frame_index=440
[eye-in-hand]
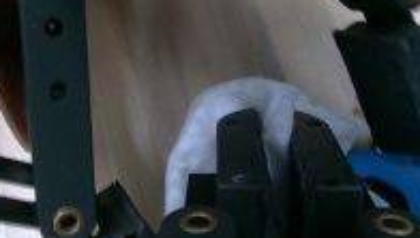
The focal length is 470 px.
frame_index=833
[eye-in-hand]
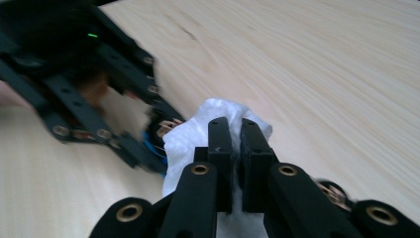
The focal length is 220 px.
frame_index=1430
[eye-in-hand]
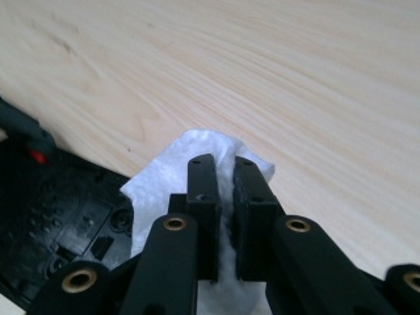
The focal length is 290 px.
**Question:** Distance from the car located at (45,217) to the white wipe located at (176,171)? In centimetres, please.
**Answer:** Going straight from the white wipe located at (176,171) to the car located at (45,217) covers 7.7 centimetres.

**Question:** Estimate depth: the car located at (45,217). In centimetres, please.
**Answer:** The car located at (45,217) appears at a camera distance of 12.5 centimetres.

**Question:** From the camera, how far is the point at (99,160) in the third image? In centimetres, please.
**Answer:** By my estimate, the point at (99,160) in the third image is 18.5 centimetres from the camera.

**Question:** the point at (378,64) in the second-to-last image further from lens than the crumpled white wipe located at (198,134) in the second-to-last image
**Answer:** yep

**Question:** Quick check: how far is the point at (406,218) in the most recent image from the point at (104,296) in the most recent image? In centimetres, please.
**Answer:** The Euclidean distance from the point at (406,218) in the most recent image to the point at (104,296) in the most recent image measures 16.5 centimetres.

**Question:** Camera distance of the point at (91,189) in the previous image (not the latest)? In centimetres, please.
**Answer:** The z-distance from the camera to the point at (91,189) in the previous image (not the latest) is 17.8 centimetres.

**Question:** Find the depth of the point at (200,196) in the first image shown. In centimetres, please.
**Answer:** The camera's distance to the point at (200,196) in the first image shown comes out to 9.3 centimetres.

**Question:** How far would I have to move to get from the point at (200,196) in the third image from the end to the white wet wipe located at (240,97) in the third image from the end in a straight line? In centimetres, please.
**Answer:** Measured in 3D, the distance from the point at (200,196) in the third image from the end to the white wet wipe located at (240,97) in the third image from the end is 2.7 centimetres.

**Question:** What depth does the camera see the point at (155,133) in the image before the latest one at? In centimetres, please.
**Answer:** The camera depth at the point at (155,133) in the image before the latest one is 14.6 centimetres.

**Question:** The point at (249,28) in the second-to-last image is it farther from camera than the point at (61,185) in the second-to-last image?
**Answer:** yep

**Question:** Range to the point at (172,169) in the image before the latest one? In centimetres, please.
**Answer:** Seen from the camera, the point at (172,169) in the image before the latest one lies at a depth of 9.3 centimetres.

